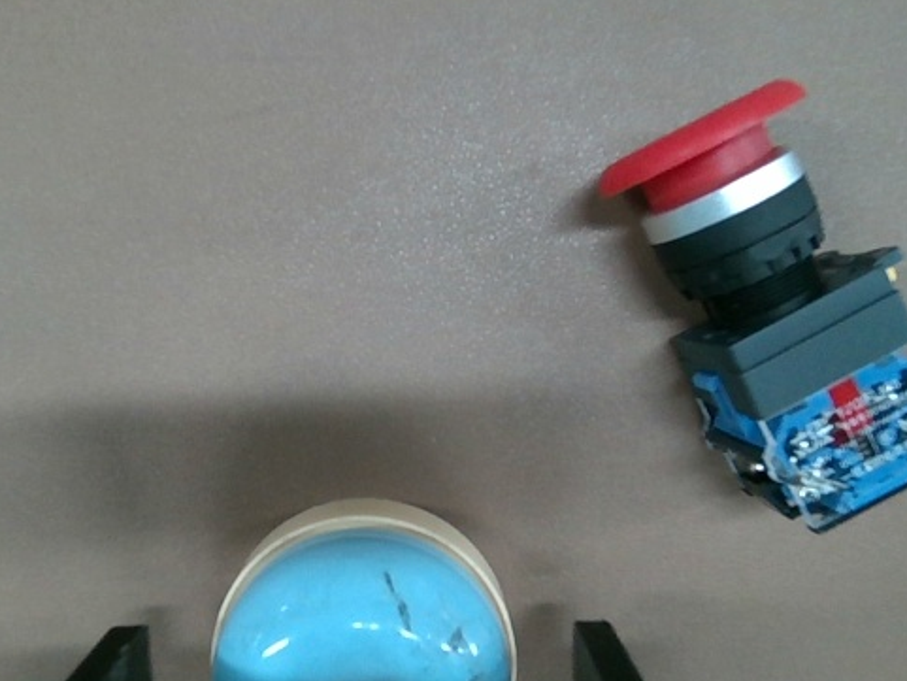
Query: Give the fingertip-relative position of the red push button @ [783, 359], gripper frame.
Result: Right by 7.7 centimeters, up by 6.6 centimeters, back by 2.9 centimeters
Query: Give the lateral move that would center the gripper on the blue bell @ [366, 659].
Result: Right by 0.3 centimeters
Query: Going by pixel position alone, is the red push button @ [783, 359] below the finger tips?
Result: No
